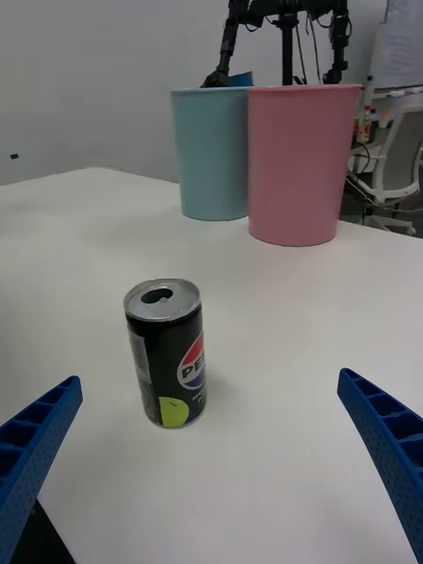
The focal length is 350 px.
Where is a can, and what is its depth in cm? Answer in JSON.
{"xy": [166, 351], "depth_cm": 22.5}
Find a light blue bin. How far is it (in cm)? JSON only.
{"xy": [211, 151], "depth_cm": 59.3}
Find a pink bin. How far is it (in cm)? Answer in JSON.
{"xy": [296, 162], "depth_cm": 47.9}
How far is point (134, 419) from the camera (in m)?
0.272
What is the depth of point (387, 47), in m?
2.956
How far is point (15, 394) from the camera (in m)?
0.300
